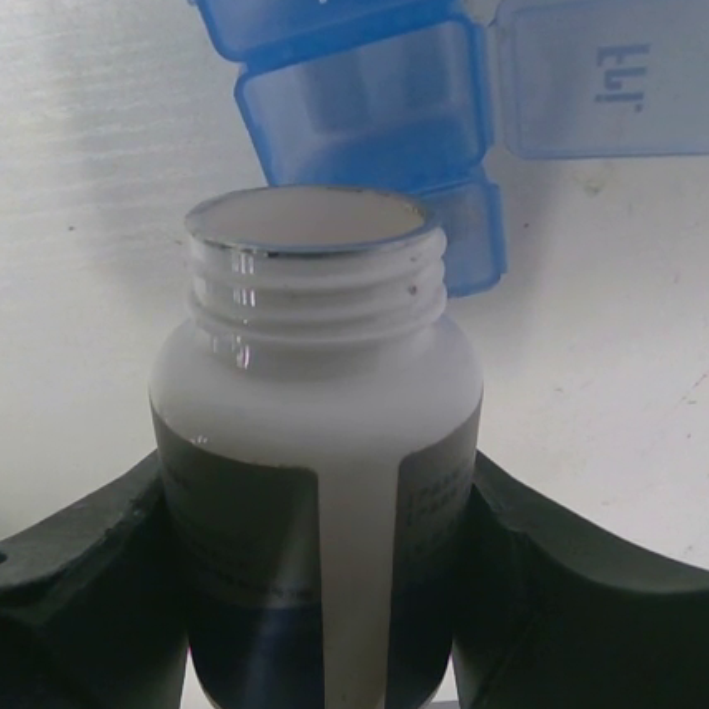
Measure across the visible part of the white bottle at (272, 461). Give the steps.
Actual span ≈ 4.7 cm
Edges: (160, 448), (469, 484)
Apparent span = √((469 − 160)² + (484 − 448)²) = 311 px
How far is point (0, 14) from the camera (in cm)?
11.1
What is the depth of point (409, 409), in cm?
8.6
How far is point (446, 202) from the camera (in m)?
0.116
